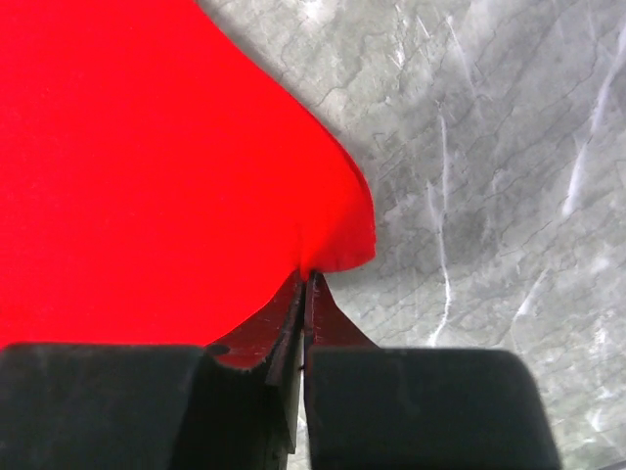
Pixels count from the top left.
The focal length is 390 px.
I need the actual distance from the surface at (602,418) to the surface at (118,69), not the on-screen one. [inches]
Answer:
9.6 in.
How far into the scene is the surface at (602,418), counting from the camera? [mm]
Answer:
174 mm.
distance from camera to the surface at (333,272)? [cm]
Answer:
15.0 cm.
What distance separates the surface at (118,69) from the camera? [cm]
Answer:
12.5 cm.
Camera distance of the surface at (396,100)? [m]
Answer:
0.122 m.
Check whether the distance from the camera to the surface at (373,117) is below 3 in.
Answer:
No.
